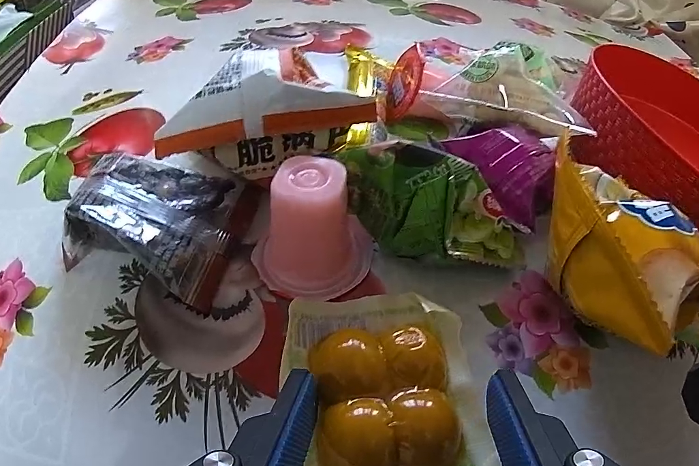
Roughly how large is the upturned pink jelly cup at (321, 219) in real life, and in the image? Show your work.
Physical span ≈ 5.3 cm
Edge pixels: (301, 299), (337, 161)
Apparent span = √((337 - 301)² + (299 - 161)²) = 143 px
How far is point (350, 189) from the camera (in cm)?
15.9
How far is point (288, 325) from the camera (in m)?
0.148
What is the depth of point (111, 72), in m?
0.245
